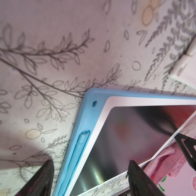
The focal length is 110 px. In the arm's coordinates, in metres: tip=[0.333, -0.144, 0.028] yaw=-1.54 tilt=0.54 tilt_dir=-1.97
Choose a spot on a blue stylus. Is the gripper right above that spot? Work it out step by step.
Blue stylus: pixel (80, 149)
Where the gripper would land: (87, 150)
Offset right in the image: about -0.006 m
Offset up in the image: about 0.005 m
Image right, in the arm's axes = (cos(yaw), sin(yaw)) = (cos(-1.54), sin(-1.54)) = (0.031, -1.000)
Image up, in the arm's axes = (-sin(yaw), cos(yaw)) = (1.000, 0.031)
Move = offset right * image right + offset up * image up = -0.006 * (0.031, -1.000) + 0.005 * (1.000, 0.031) = (0.005, 0.006) m
Target = tip + move = (0.333, -0.144) + (0.005, 0.006) = (0.338, -0.138) m
Distance to move = sqrt(0.005^2 + 0.006^2) = 0.008 m
Lined up (within 0.02 m)? 0.008 < 0.02, so yes
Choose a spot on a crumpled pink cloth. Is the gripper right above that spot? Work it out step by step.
Crumpled pink cloth: pixel (165, 159)
Where the gripper would land: (87, 150)
Offset right in the image: about 0.257 m
Offset up in the image: about -0.258 m
Image right, in the arm's axes = (cos(yaw), sin(yaw)) = (cos(-1.54), sin(-1.54)) = (0.031, -1.000)
Image up, in the arm's axes = (-sin(yaw), cos(yaw)) = (1.000, 0.031)
Move = offset right * image right + offset up * image up = 0.257 * (0.031, -1.000) + (-0.258) * (1.000, 0.031) = (-0.250, -0.265) m
Target = tip + move = (0.333, -0.144) + (-0.250, -0.265) = (0.083, -0.409) m
Distance to move = sqrt((-0.250)^2 + (-0.265)^2) = 0.364 m
Lined up (within 0.02 m)? 0.364 >= 0.02, so no
